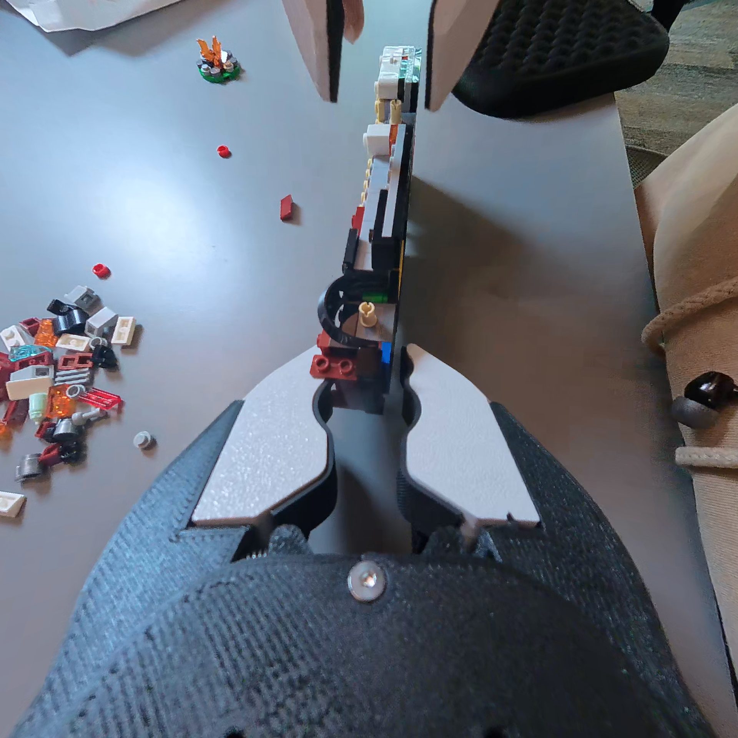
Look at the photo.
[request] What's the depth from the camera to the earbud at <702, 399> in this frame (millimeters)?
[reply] approx. 113 mm
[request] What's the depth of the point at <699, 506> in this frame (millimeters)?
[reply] approx. 124 mm
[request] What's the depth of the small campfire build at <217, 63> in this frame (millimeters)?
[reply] approx. 249 mm
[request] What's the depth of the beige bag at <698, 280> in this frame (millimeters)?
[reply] approx. 136 mm
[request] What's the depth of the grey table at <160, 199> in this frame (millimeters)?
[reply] approx. 210 mm
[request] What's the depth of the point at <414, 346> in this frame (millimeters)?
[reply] approx. 123 mm
